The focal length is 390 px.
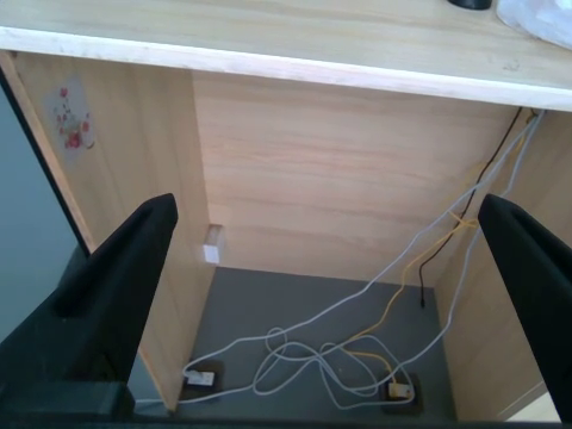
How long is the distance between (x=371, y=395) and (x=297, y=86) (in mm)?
840

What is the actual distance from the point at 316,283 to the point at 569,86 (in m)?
1.05

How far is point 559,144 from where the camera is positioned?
30.07 inches

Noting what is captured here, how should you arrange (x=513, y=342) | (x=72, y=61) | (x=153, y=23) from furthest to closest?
(x=513, y=342) > (x=72, y=61) > (x=153, y=23)

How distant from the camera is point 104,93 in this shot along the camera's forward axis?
53.0 cm

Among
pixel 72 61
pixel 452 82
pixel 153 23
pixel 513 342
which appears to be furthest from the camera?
pixel 513 342

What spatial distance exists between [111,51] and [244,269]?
1.06 m

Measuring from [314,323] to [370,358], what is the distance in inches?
7.62

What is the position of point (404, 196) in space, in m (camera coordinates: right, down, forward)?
(0.321, -0.049, 1.066)

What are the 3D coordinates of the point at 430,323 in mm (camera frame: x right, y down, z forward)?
(455, 343, 1226)

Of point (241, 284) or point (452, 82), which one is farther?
point (241, 284)

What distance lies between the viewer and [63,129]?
1.494ft

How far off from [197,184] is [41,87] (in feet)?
2.01

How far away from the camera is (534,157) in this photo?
2.747ft

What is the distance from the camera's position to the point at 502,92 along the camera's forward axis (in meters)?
0.32

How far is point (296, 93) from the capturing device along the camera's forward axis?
35.11 inches

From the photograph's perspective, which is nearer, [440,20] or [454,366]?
[440,20]

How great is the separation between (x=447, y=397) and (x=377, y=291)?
364 millimetres

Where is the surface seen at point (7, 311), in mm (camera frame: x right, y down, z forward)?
(-821, 288, 1204)

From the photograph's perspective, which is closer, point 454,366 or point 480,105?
point 480,105

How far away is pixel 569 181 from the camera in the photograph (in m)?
0.73

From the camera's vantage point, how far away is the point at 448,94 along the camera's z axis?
0.32 m

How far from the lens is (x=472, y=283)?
1.05 m
